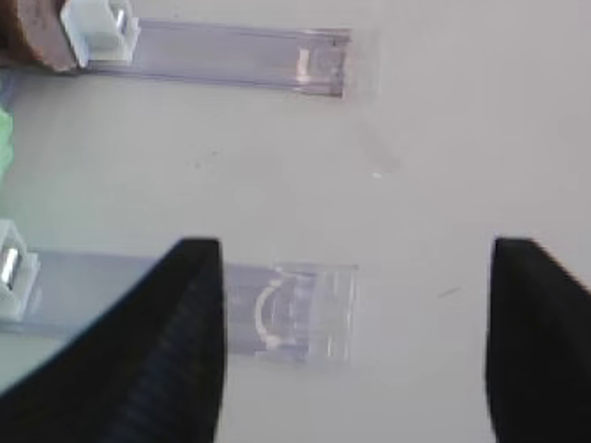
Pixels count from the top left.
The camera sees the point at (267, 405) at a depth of 29 centimeters.
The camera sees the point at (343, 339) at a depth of 30 centimeters.
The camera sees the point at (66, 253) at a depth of 32 centimeters.
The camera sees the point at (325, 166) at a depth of 34 centimeters.
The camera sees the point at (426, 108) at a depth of 35 centimeters.
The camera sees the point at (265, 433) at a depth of 29 centimeters.
